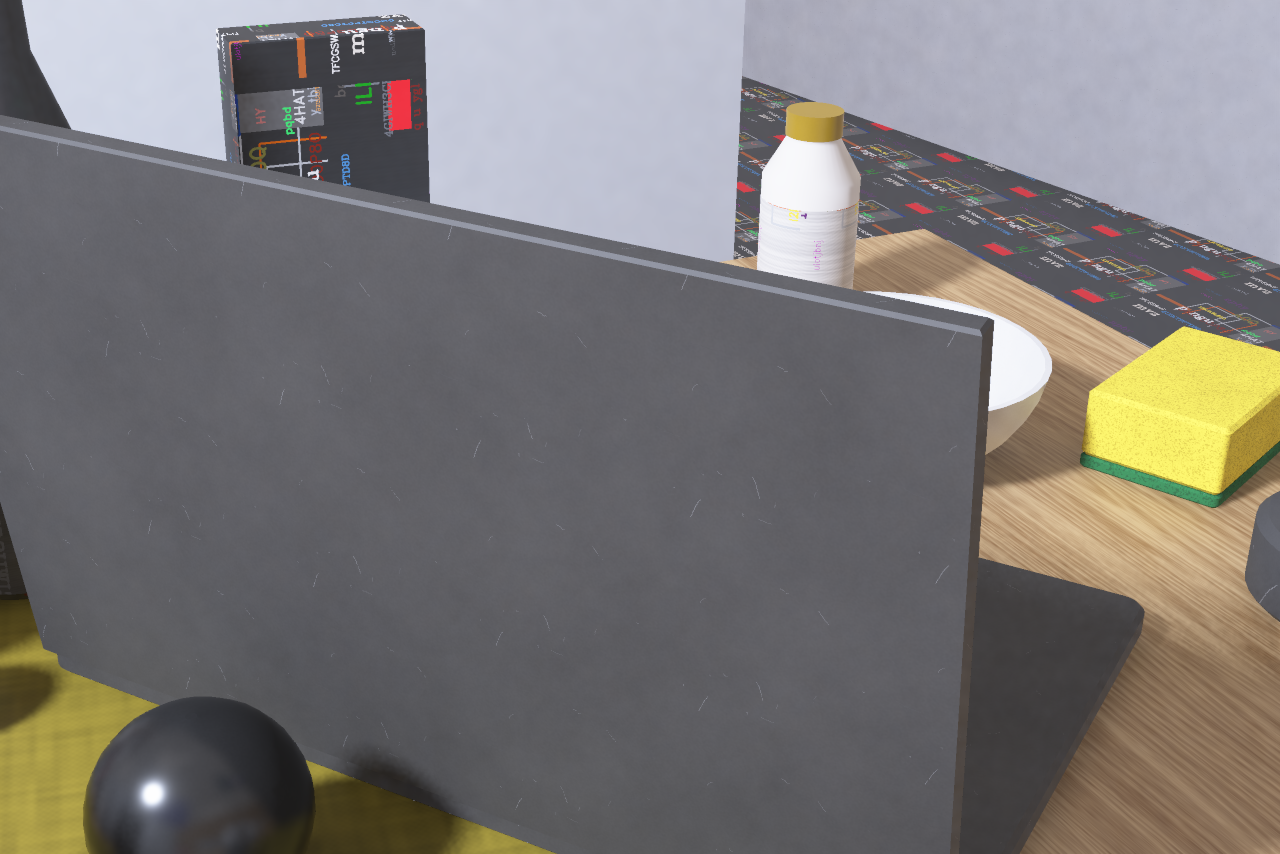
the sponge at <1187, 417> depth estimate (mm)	793
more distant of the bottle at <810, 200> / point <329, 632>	bottle at <810, 200>
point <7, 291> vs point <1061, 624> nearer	point <7, 291>
